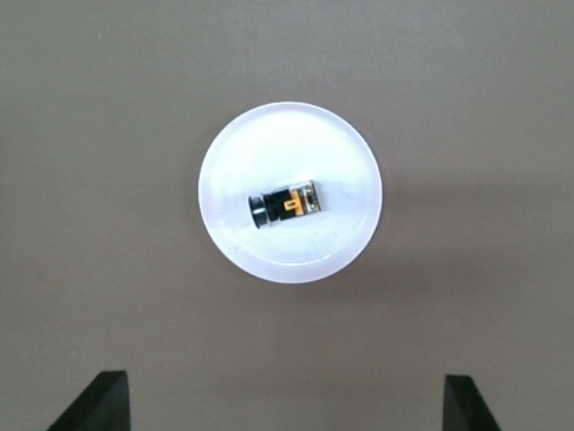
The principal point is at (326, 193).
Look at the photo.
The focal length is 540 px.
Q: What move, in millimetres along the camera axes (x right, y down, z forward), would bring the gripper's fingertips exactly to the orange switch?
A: (-29, -48, 357)
